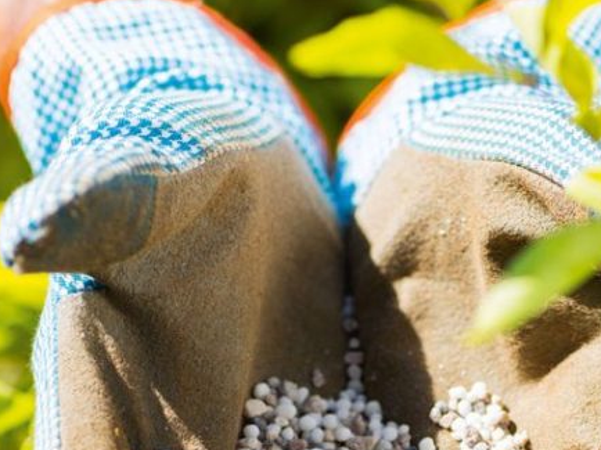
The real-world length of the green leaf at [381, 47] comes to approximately 43 millimetres.
